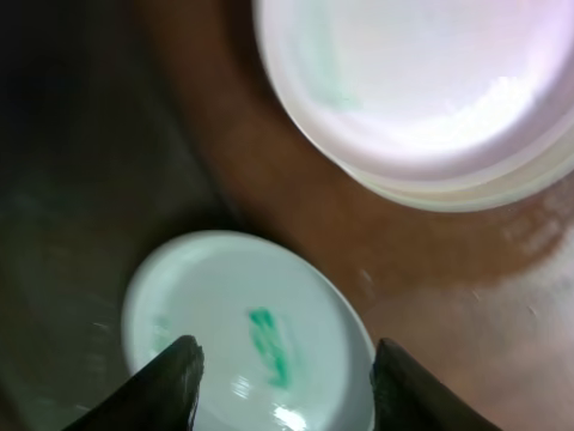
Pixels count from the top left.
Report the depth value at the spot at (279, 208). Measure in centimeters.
Approximately 27.0 centimeters

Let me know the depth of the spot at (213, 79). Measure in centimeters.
Approximately 26.2 centimeters

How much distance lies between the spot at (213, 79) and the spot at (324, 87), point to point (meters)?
Approximately 0.076 meters

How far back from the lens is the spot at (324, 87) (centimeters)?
Approximately 24.9 centimeters

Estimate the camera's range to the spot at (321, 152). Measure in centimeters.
Approximately 25.7 centimeters

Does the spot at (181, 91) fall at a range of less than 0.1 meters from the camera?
No

